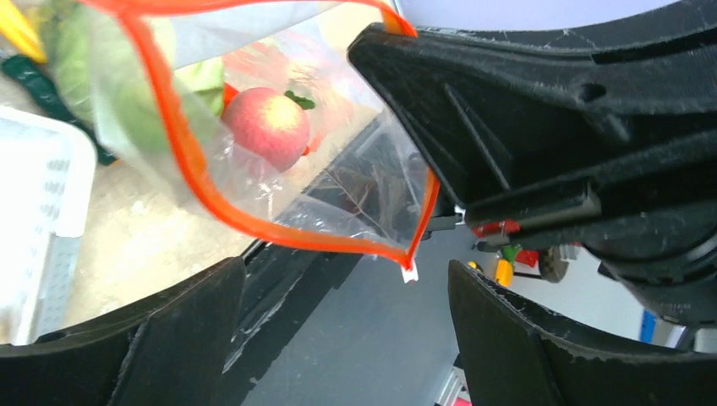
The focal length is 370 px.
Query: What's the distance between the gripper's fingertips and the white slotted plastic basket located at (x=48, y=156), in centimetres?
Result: 24.1 cm
